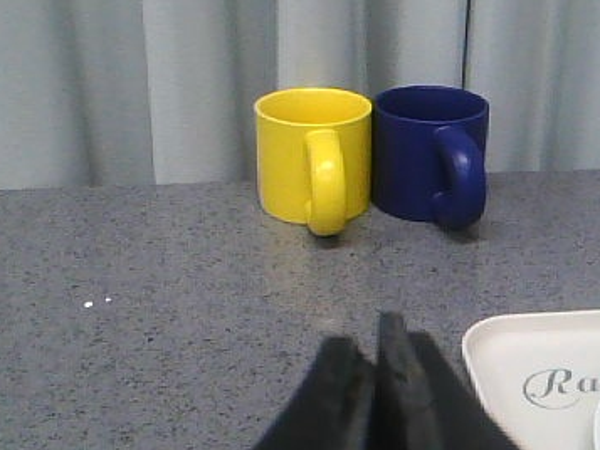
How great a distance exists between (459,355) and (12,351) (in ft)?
0.829

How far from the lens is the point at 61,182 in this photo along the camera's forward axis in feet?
2.305

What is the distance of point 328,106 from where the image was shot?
0.649m

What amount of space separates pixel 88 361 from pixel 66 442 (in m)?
0.066

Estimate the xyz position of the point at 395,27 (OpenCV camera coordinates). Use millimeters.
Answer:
(76, -158, 650)

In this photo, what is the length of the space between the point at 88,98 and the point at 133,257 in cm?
17.8

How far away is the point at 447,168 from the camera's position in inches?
22.34

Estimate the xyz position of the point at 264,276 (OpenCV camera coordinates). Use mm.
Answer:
(-23, 34, 551)

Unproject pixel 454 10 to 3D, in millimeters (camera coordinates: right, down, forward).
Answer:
(121, -168, 635)

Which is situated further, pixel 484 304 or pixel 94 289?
pixel 94 289

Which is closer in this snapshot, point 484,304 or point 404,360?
point 404,360

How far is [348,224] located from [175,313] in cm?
15.9

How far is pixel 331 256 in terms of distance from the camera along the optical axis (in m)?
0.573

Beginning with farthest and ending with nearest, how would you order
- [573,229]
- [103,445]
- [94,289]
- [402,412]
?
[573,229]
[94,289]
[103,445]
[402,412]

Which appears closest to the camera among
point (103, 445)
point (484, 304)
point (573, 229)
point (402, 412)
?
point (402, 412)

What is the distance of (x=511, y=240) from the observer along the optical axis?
1.918 ft

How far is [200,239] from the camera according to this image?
601 mm

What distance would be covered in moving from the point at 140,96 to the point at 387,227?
0.773 ft

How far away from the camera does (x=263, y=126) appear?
60.3cm

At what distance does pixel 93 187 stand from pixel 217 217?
0.125 m

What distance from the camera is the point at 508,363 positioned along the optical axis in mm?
451

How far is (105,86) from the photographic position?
690 mm

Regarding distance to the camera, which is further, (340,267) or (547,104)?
(547,104)
